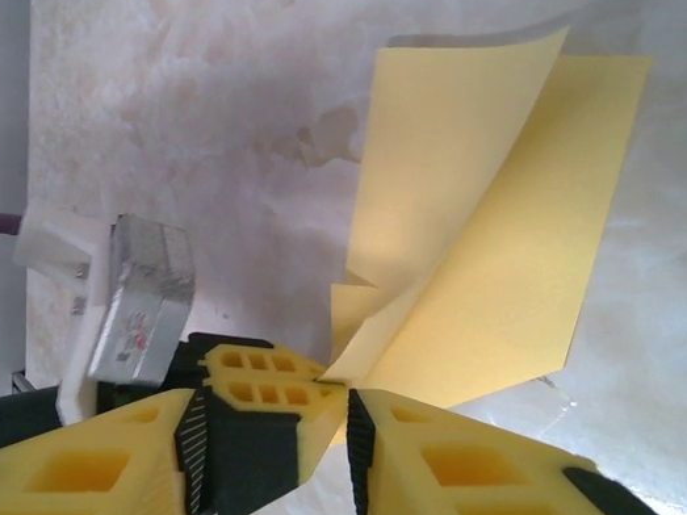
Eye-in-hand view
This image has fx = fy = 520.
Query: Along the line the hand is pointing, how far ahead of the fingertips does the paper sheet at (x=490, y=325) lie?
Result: 7.9cm
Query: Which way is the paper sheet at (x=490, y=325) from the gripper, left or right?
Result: right
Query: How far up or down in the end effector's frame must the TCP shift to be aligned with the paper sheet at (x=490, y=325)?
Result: down: 4.1cm
